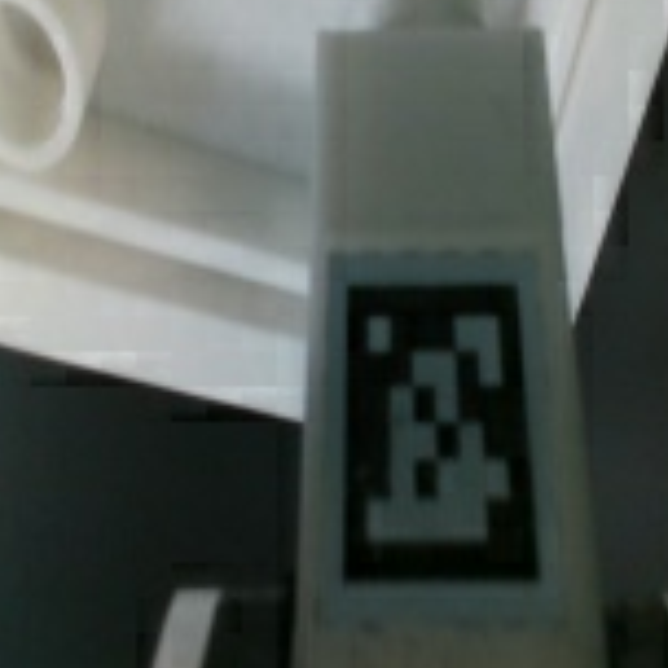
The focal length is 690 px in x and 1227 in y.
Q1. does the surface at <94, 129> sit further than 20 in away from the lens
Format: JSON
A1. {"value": false}

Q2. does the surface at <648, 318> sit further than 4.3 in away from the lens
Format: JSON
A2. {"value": true}

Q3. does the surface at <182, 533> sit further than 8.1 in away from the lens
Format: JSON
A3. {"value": true}

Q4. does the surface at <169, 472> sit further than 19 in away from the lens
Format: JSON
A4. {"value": false}

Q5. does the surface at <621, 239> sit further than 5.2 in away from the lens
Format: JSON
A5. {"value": true}

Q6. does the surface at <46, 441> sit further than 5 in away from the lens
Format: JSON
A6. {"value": true}

